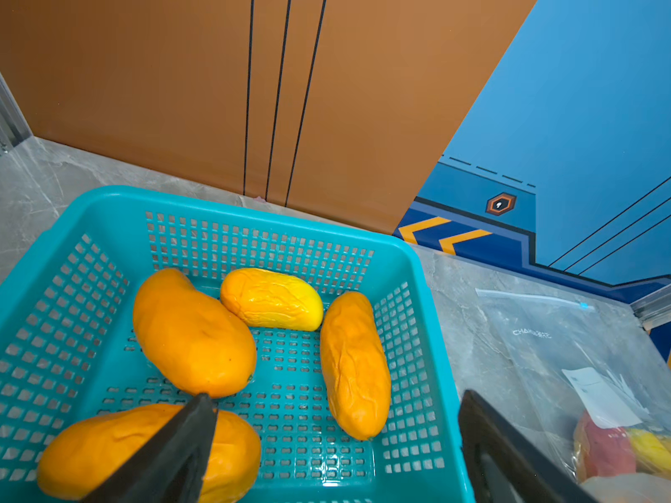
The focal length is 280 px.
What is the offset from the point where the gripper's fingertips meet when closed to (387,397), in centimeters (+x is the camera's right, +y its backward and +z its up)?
(4.9, -18.0, -8.4)

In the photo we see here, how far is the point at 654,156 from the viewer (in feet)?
1.242

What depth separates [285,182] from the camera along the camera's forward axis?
460 mm

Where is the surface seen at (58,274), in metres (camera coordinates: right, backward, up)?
(-0.226, -0.233, -0.018)

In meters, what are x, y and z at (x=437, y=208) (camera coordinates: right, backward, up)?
(0.173, -0.474, 0.069)

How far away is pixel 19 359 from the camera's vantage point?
0.668 ft

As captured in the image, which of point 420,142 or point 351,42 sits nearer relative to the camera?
point 351,42

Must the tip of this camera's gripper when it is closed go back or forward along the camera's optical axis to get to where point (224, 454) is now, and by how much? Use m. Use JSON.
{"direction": "forward", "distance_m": 0.115}

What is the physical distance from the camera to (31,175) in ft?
1.228

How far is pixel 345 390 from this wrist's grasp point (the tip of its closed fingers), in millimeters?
186

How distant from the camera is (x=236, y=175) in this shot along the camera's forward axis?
458 mm

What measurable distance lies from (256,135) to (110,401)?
1.089 ft

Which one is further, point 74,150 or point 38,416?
point 74,150

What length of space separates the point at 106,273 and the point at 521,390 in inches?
20.80

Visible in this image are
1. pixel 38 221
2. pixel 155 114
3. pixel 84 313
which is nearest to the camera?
pixel 84 313

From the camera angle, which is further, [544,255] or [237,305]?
[544,255]

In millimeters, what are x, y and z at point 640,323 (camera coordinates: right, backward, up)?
(619, -567, -137)

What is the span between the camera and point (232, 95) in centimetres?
36.5

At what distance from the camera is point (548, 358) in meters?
0.443

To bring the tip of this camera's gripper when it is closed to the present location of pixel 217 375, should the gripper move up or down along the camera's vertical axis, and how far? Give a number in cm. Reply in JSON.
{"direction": "down", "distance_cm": 5.0}

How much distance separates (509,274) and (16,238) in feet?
2.399

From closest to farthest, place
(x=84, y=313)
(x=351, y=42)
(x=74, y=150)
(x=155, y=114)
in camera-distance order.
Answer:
(x=84, y=313) < (x=351, y=42) < (x=155, y=114) < (x=74, y=150)

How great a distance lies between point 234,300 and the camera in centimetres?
30.4

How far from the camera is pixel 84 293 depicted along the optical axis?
10.13 inches

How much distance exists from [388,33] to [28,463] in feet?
1.551

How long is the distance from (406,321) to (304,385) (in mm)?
131

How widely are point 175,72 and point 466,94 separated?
361 mm
